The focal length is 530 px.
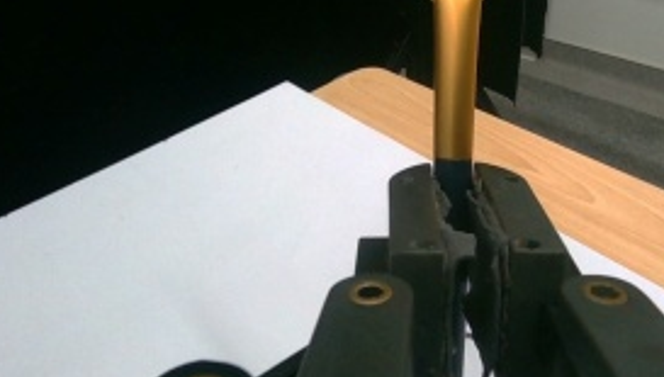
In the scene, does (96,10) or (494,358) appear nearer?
(494,358)

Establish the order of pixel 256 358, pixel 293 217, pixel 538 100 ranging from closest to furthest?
pixel 256 358 → pixel 293 217 → pixel 538 100

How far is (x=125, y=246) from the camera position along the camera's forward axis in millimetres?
362

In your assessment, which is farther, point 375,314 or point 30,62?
point 30,62

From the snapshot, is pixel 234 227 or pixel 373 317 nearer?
pixel 373 317

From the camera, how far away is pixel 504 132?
42.1cm

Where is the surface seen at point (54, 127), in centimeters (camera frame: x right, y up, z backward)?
(-37.5, 8.3, -77.7)

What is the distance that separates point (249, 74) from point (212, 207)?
0.628 metres

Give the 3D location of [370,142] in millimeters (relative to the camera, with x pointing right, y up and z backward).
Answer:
(31, 35, -404)

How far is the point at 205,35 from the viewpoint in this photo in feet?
2.868

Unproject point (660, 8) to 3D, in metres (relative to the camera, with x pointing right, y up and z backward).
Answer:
(0.903, 0.498, -1.344)

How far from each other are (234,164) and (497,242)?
1.146 feet

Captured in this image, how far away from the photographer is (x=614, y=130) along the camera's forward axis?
1.389 meters

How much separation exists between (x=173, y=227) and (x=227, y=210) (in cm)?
3.6

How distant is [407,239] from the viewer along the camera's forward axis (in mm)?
79

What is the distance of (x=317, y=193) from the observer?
370 millimetres

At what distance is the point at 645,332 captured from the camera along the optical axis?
59 millimetres

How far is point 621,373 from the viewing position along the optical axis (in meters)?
0.052

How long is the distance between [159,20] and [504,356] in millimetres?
833

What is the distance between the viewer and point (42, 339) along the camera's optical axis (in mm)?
314

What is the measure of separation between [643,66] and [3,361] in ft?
5.401

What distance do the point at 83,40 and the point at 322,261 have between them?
1.954 ft

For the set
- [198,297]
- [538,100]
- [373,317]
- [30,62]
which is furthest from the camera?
[538,100]
